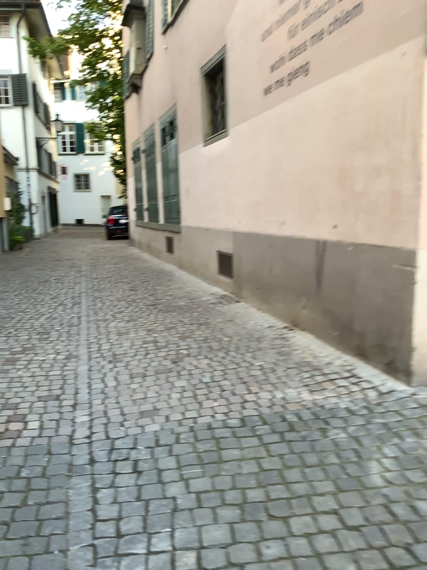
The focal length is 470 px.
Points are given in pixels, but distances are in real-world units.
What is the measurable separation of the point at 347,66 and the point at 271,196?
1.59m

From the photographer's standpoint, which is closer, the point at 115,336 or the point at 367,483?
the point at 367,483

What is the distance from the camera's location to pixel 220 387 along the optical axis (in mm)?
3305

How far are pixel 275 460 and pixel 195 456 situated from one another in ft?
1.34

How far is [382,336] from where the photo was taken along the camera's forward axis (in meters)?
3.36

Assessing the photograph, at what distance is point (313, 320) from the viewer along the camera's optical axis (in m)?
4.28

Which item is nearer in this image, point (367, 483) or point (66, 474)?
point (367, 483)

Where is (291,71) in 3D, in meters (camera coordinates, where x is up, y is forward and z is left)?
(1.94, 4.41, -0.74)

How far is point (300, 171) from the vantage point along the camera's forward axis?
4.36m

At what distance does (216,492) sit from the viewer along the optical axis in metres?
2.12

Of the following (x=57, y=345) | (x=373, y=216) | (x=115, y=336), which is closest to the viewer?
(x=373, y=216)

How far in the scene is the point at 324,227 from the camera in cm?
405

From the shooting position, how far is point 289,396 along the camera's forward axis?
3.09m

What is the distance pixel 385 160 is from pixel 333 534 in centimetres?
240

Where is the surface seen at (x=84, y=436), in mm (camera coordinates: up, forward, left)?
(-889, 2664, 723)

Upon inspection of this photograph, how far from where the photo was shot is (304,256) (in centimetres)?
441

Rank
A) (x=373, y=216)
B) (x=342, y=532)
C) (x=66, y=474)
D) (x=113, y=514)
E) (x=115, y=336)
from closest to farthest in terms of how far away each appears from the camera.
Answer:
(x=342, y=532) < (x=113, y=514) < (x=66, y=474) < (x=373, y=216) < (x=115, y=336)

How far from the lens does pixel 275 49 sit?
184 inches

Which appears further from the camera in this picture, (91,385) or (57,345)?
(57,345)

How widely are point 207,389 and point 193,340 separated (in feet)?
3.78

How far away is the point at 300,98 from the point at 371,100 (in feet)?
3.51

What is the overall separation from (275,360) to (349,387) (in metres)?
0.75

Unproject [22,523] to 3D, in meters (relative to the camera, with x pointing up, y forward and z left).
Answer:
(-1.00, 1.92, 0.78)
